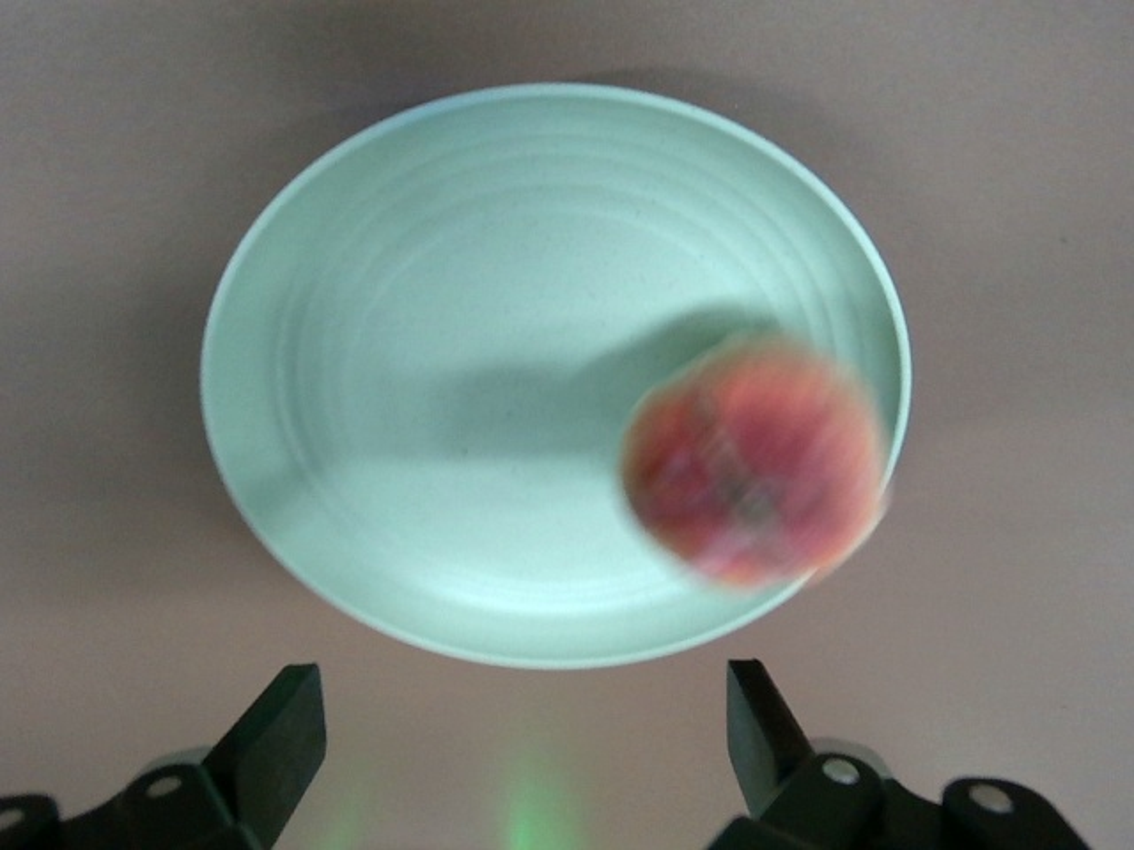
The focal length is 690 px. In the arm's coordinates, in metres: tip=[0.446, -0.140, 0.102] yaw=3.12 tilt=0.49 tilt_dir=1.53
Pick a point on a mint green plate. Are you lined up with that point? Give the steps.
Mint green plate: pixel (447, 317)
Spot straight below the gripper: (539, 435)
Offset right in the picture ≈ -0.027 m
Offset up in the picture ≈ 0.046 m
Picture right, in the arm's axes = (cos(yaw), sin(yaw)) = (cos(3.12), sin(3.12)) = (-1.000, 0.022)
Picture up, in the arm's axes = (-sin(yaw), cos(yaw)) = (-0.022, -1.000)
Move = offset right × picture right + offset up × picture up = -0.027 × (-1.000, 0.022) + 0.046 × (-0.022, -1.000) = (0.026, -0.047) m
Target = tip + move = (0.446, -0.140) + (0.026, -0.047) = (0.472, -0.187) m
Distance to move = √(0.026² + (-0.047)²) = 0.054 m
Lined up (within 0.02 m)? 0.054 ≥ 0.02, so no
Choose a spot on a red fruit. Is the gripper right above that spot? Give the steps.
Red fruit: pixel (753, 459)
Spot straight below the gripper: (539, 435)
Offset right in the picture ≈ 0.066 m
Offset up in the picture ≈ 0.017 m (measured parallel to the ground, though from here the point appears below the landing spot)
Picture right, in the arm's axes = (cos(yaw), sin(yaw)) = (cos(3.12), sin(3.12)) = (-1.000, 0.022)
Picture up, in the arm's axes = (-sin(yaw), cos(yaw)) = (-0.022, -1.000)
Move = offset right × picture right + offset up × picture up = 0.066 × (-1.000, 0.022) + 0.017 × (-0.022, -1.000) = (-0.066, -0.016) m
Target = tip + move = (0.446, -0.140) + (-0.066, -0.016) = (0.380, -0.156) m
Distance to move = √((-0.066)² + (-0.016)²) = 0.068 m
Lined up (within 0.02 m)? 0.068 ≥ 0.02, so no
